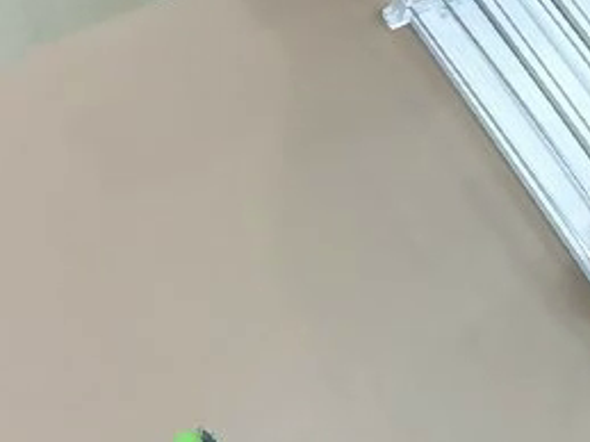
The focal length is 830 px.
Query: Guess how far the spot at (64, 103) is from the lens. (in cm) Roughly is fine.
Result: The spot at (64, 103) sits about 63 centimetres away.
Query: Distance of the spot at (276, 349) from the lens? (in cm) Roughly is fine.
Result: The spot at (276, 349) sits about 59 centimetres away.
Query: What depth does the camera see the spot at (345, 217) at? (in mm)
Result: Approximately 628 millimetres.
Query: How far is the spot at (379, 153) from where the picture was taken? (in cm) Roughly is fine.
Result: Looks like 65 centimetres.
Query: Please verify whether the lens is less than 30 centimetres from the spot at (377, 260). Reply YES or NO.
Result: NO
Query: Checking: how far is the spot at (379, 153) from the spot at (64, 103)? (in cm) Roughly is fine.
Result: 25 centimetres
